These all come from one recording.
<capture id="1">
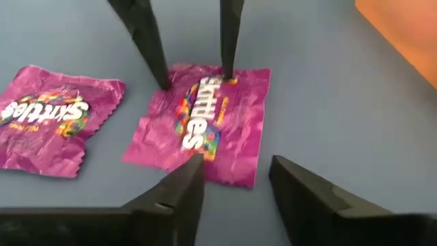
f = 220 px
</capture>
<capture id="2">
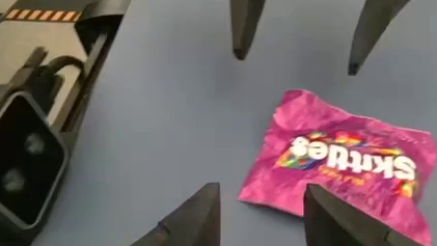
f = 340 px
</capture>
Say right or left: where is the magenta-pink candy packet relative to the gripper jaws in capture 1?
left

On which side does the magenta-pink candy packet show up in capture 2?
right

